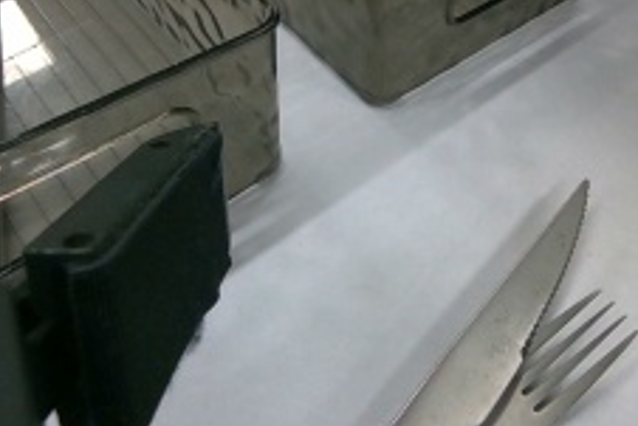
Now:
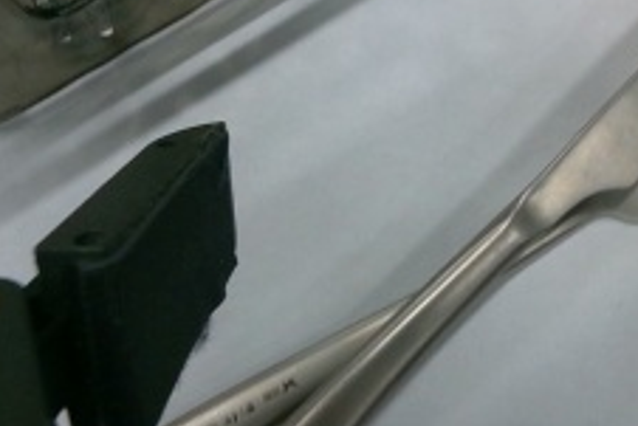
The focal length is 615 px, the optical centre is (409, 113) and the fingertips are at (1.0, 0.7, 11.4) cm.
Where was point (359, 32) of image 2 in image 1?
[234, 298]
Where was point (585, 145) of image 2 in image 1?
[431, 390]
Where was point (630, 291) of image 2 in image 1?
out of view
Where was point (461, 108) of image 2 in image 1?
[324, 363]
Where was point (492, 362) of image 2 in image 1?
out of view
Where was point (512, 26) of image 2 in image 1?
[373, 281]
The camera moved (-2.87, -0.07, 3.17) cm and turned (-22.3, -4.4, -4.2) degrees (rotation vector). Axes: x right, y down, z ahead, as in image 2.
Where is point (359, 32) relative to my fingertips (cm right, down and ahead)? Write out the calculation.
Match in image 1: (234, 298)
Lens distortion: small
Without the rotation = (234, 298) rotated by (22.3, 4.4, 4.2) degrees = (286, 41)
Parallax in x = 286 - 359 = -73 px
Pixels from centre = 286 - 409 = -123 px
Depth = (focal length · move right - pixels from centre · move ahead) / parallax = (615 · (-2.87) - (-123) · 3.17) / (-73) = (-1765.05 - (-389.91)) / (-73) = -1375.14 / (-73) = 18.8 cm
Right of the camera = (x - centre x) · depth / focal length = (359 - 409) · 18.8 / 615 = -1.5 cm
Down from the camera = (y - centre y) · depth / focal length = (32 - 113) · 18.8 / 615 = -2.5 cm
From the fingertips = (right, down, depth) - fingertips = (-1.5, -2.5, 18.8) - (1.0, 0.7, 11.4) = (-2.5, -3.2, 7.4) cm
If I closed now, would that point be between the fingertips? no
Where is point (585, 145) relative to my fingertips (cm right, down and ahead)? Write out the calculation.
Match in image 1: (431, 390)
Lens distortion: small
Without the rotation = (431, 390) rotated by (22.3, 4.4, 4.2) degrees = (465, 137)
Parallax in x = 465 - 585 = -120 px
Pixels from centre = 465 - 409 = 56 px
Depth = (focal length · move right - pixels from centre · move ahead) / parallax = (615 · (-2.87) - 56 · 3.17) / (-120) = (-1765.05 - 177.52) / (-120) = -1942.57 / (-120) = 16.2 cm
Right of the camera = (x - centre x) · depth / focal length = (585 - 409) · 16.2 / 615 = 4.6 cm
Down from the camera = (y - centre y) · depth / focal length = (145 - 113) · 16.2 / 615 = 0.8 cm
From the fingertips = (right, down, depth) - fingertips = (4.6, 0.8, 16.2) - (1.0, 0.7, 11.4) = (3.6, 0.1, 4.8) cm
If I closed now, would that point be between the fingertips? no
